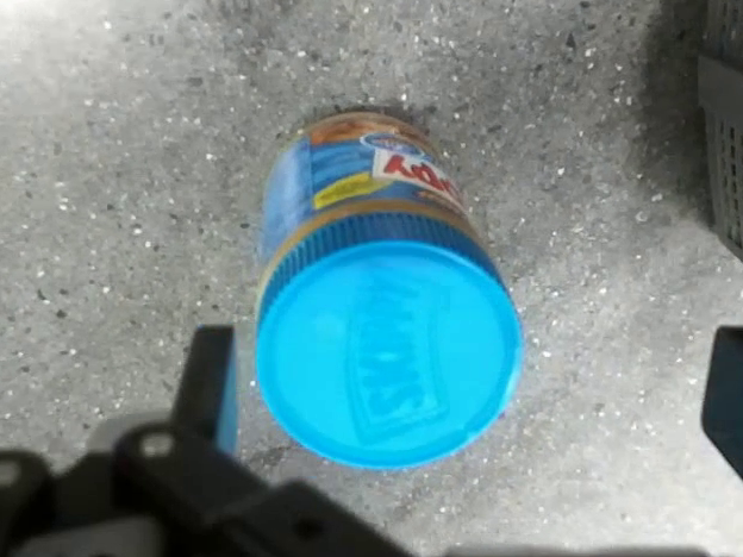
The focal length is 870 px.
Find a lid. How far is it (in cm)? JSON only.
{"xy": [388, 351], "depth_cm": 22.7}
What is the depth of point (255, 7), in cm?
31.4
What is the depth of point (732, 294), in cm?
36.4
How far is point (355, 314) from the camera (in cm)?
22.4
